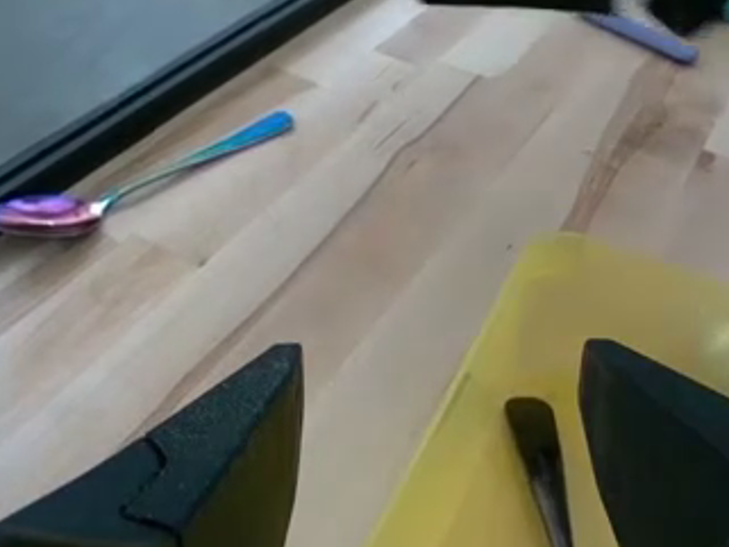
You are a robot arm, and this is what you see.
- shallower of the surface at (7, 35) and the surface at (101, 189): the surface at (101, 189)
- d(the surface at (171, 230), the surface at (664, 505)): 0.32 m
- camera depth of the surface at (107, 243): 0.36 m
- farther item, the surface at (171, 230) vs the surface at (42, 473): the surface at (171, 230)
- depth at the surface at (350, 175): 0.40 m
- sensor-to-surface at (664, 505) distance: 0.08 m
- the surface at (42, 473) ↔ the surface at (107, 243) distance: 0.12 m
